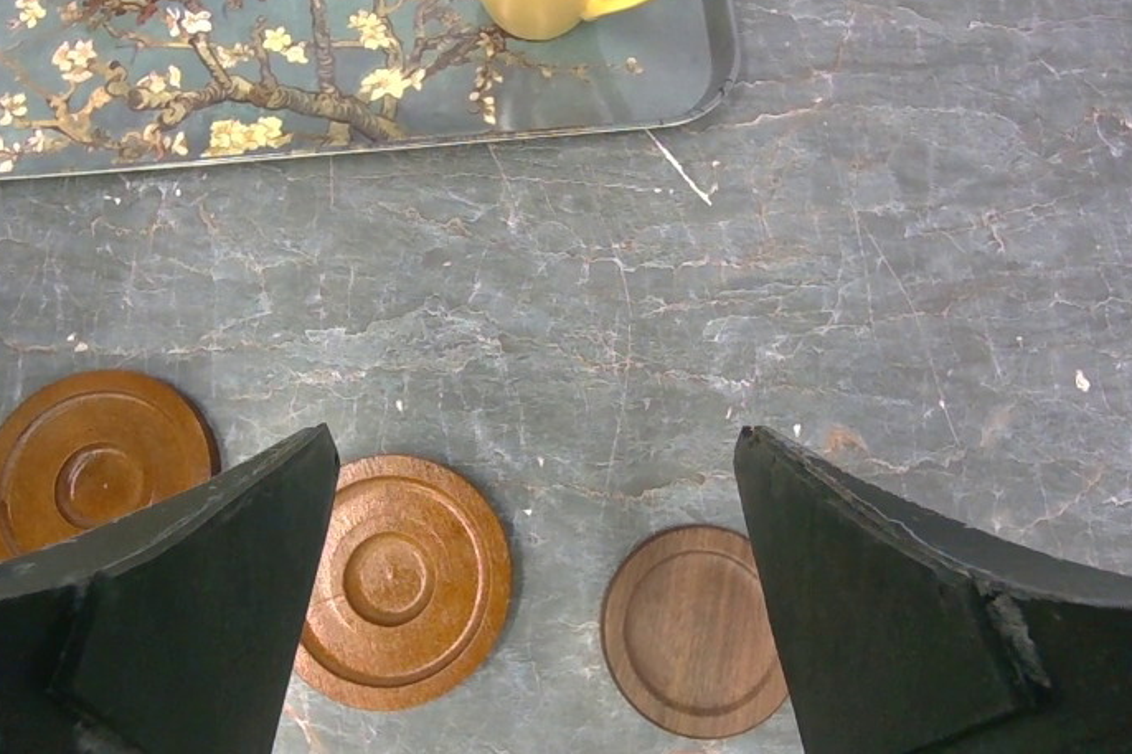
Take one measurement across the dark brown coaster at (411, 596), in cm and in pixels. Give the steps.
Actual size ≈ 10.5 cm
Edges: (384, 708), (441, 468)
Apparent size = √((441 − 384)² + (708 − 468)²) = 247 px
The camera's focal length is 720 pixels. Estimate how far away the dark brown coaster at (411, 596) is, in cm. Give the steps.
Distance from the camera = focal length × actual size ÷ apparent size = 720 × 10.5 ÷ 247 = 30.6 cm
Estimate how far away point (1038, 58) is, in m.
0.385
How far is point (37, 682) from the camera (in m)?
0.062
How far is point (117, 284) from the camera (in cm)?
35.7
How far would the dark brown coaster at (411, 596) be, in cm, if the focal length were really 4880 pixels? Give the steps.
Distance from the camera = focal length × actual size ÷ apparent size = 4880 × 10.5 ÷ 247 = 207.4 cm
